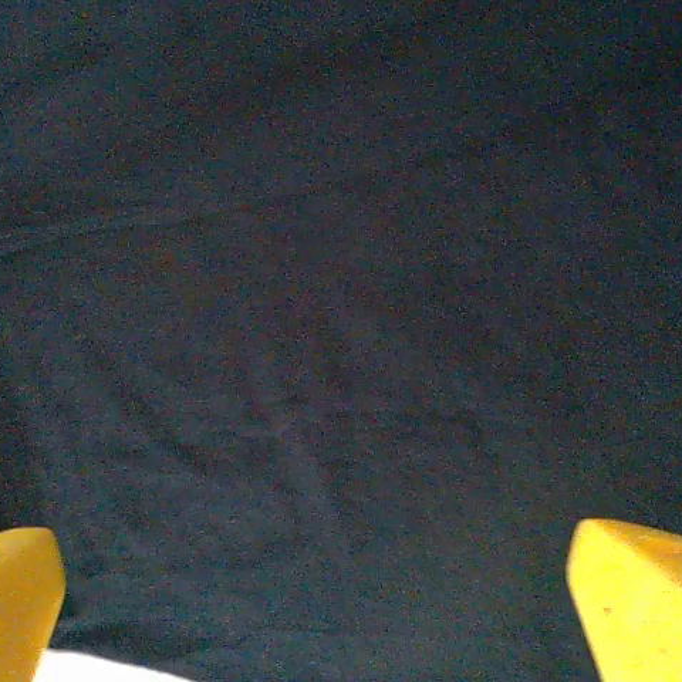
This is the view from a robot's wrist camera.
<question>Quick check: fingertips to the black cloth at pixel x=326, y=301, along the approach axis, how far, in m? Leave out the unit.</question>
<answer>0.111</answer>
<question>I need to point straight at the black cloth. How much left/right, how much up/down, in m? Leave out the unit. Count right and up as positive.</question>
<answer>[0.005, 0.002]</answer>
